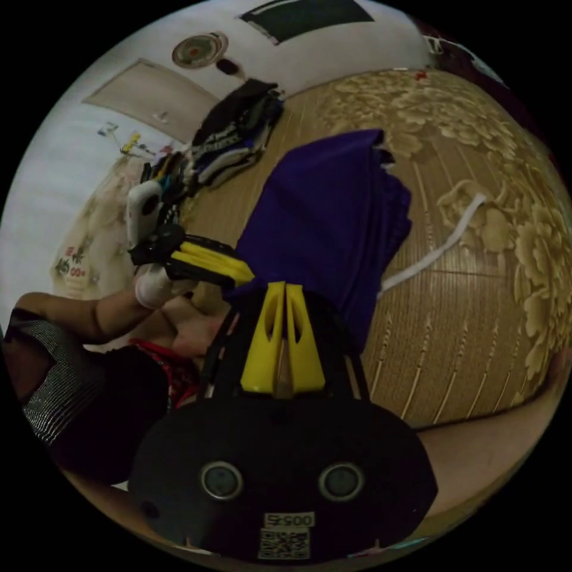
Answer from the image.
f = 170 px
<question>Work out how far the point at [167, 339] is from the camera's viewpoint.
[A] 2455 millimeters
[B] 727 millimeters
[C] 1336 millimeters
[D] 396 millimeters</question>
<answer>[D]</answer>
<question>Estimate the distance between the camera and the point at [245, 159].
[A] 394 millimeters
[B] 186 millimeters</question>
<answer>[A]</answer>
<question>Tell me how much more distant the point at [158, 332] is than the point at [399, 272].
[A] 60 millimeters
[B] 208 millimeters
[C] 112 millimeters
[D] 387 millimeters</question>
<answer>[B]</answer>
